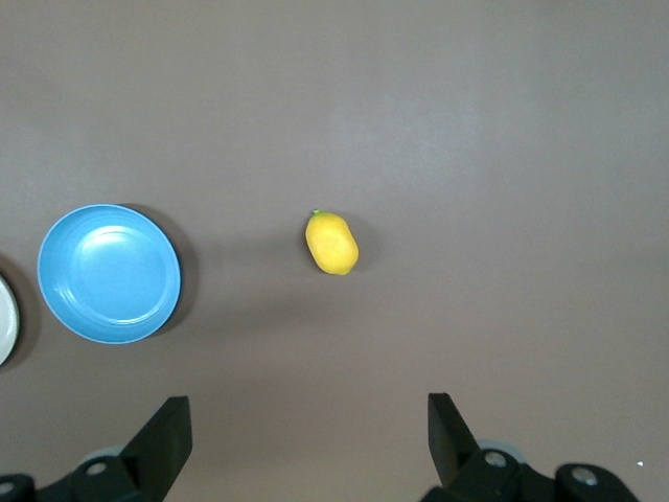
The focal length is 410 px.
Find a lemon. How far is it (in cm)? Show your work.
Position in the image: (331, 244)
Edge pixels: (315, 210), (346, 274)
Apparent size = √((346 − 315)² + (274 − 210)²) = 71 px
True size ≈ 9.4 cm
Distance from the camera = focal length × true size ÷ apparent size = 410 × 9.4 ÷ 71 = 54.3 cm
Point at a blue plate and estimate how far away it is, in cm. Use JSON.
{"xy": [109, 273], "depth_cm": 57.3}
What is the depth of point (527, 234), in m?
0.564
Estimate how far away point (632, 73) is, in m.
0.529
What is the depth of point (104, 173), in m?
0.561
